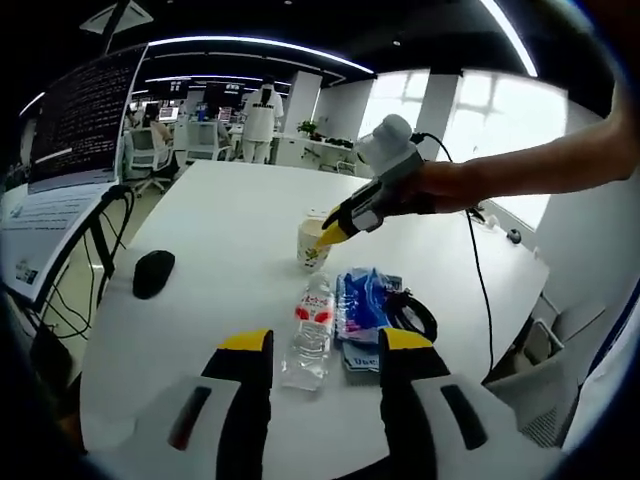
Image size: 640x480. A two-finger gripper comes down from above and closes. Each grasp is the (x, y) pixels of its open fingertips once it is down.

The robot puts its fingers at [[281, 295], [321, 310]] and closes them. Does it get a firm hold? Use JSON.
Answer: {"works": false, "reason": "finger_hits_object"}

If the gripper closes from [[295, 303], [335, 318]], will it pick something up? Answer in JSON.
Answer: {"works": true}

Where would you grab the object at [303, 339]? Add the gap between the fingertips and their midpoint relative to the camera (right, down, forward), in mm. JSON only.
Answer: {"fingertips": [[286, 310], [337, 317]], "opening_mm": 70, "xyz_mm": [-20, 102, 271]}

